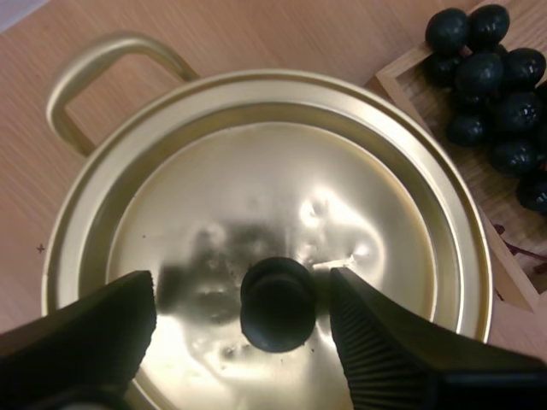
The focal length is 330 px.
Between the lid knob at column 275, row 304 and the spot at pixel column 217, row 46, the nearer to the camera turns out to be the lid knob at column 275, row 304.
Along the camera's viewing axis, the spot at pixel column 465, row 87 is 6.5 inches out.
In this image, the depth of the spot at pixel column 486, row 290 is roughly 5.1 inches.
The spot at pixel column 265, row 219 has a depth from the camera of 5.0 inches.
Looking through the camera, the spot at pixel column 57, row 242 is about 4.7 inches away.
